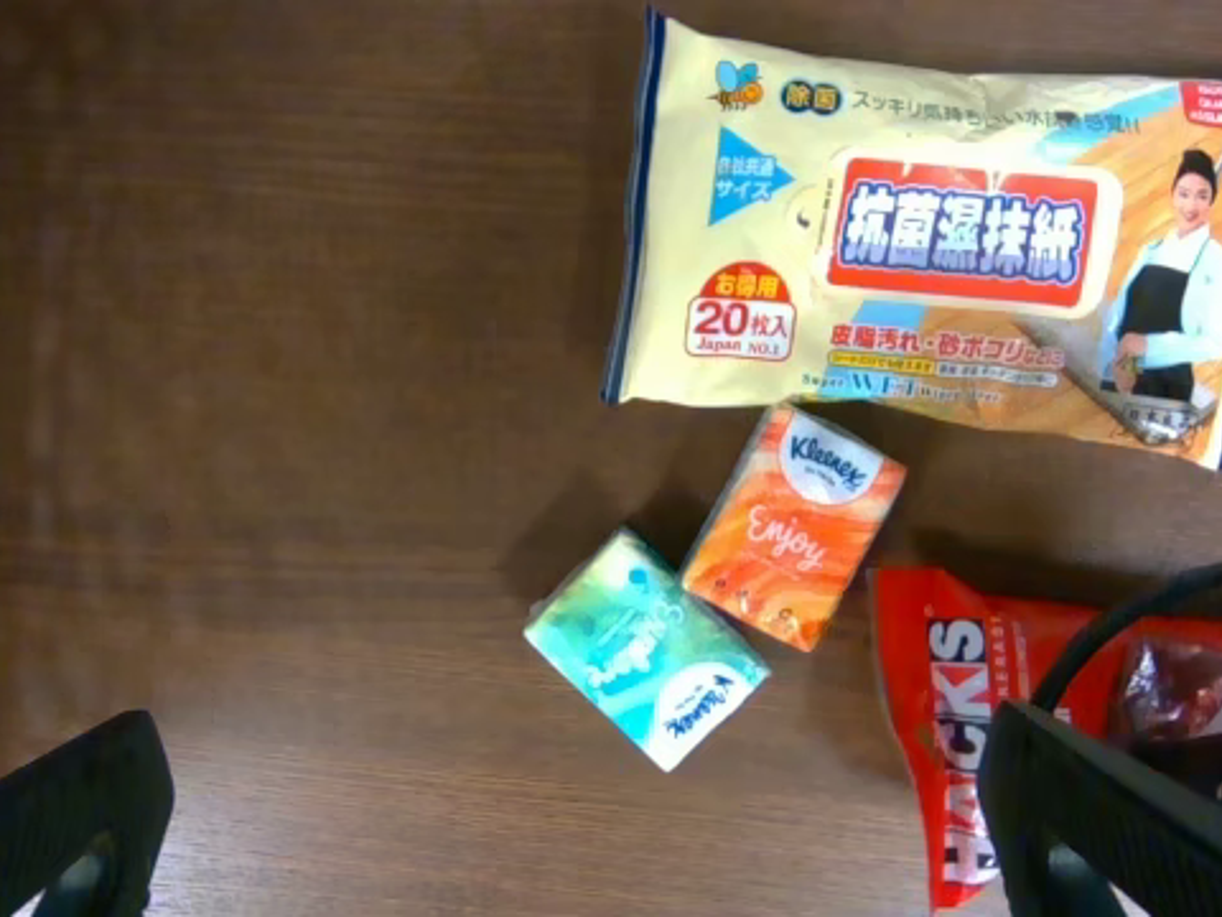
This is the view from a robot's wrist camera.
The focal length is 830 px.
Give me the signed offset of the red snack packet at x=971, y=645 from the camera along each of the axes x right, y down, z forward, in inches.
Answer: (5.0, 2.4, 10.6)
